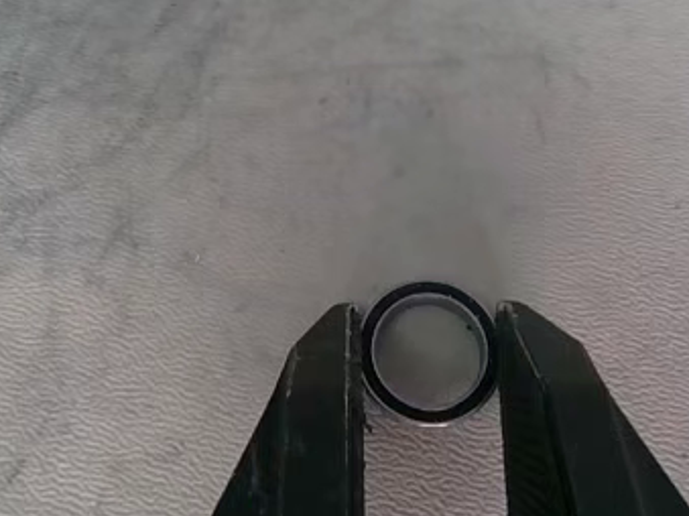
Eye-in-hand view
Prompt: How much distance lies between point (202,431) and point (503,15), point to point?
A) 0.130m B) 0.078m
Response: B

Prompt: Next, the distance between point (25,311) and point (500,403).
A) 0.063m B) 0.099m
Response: A

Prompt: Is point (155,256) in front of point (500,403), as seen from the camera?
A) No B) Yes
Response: A

